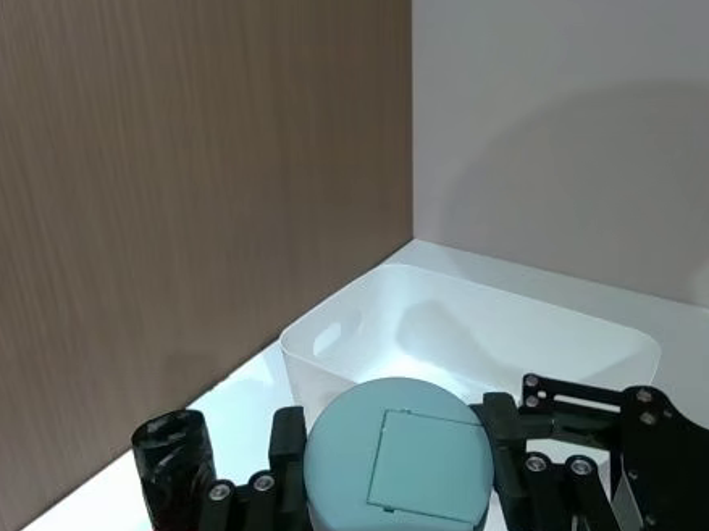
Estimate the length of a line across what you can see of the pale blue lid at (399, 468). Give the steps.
Actual span ≈ 4.8 cm
Endpoints: (305, 476), (490, 461)
Span in the image = √((490 − 305)² + (476 − 461)²) = 186 px
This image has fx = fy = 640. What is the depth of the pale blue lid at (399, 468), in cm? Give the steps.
Distance = focal length × actual span ÷ span in the image = 640 × 4.8 ÷ 186 = 16.5 cm
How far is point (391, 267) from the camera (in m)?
0.69
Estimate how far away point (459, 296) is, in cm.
66.4
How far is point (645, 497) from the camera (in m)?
0.21
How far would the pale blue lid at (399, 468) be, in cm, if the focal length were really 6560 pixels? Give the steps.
Distance = focal length × actual span ÷ span in the image = 6560 × 4.8 ÷ 186 = 169.3 cm
